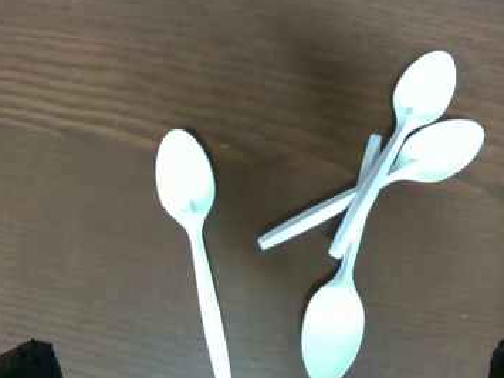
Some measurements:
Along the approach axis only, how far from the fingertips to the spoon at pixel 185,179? 208 mm in the pointing direction.
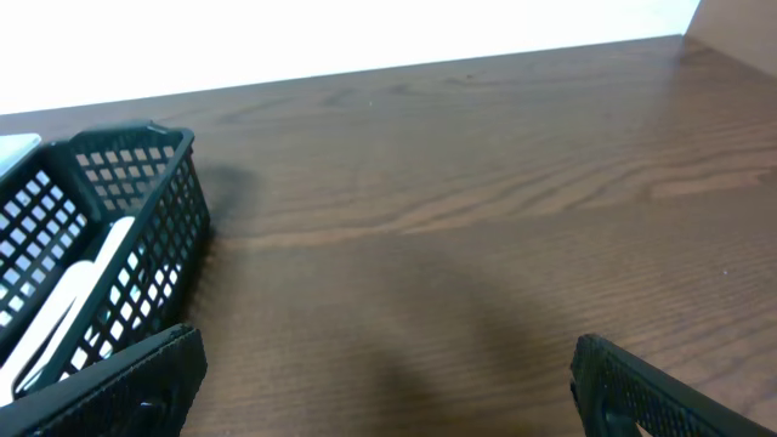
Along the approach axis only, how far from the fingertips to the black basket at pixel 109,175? 247 mm in the pointing direction.
